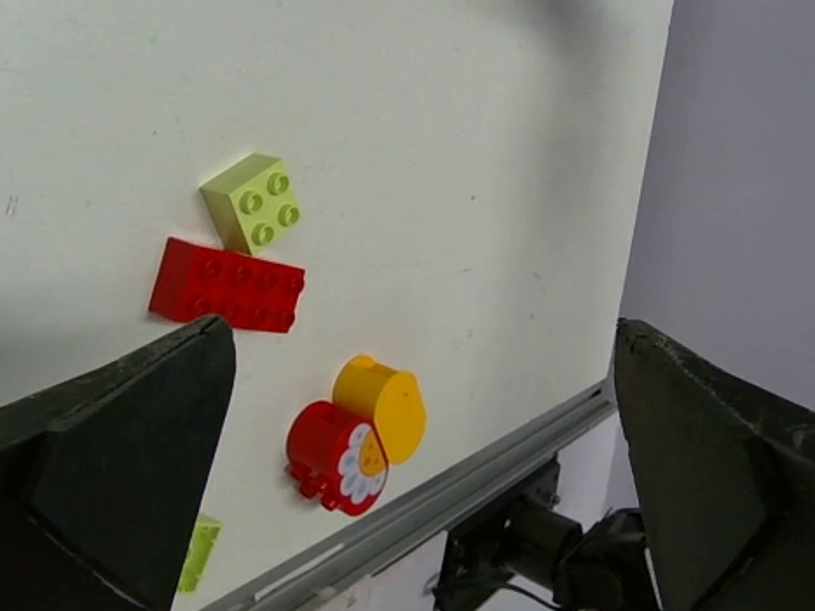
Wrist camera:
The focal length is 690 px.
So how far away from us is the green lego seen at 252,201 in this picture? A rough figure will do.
11in
